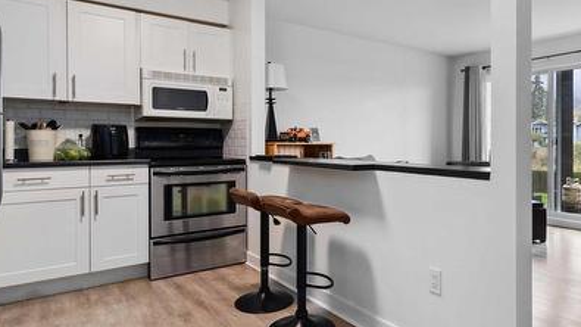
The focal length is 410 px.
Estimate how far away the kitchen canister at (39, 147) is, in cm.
302.1
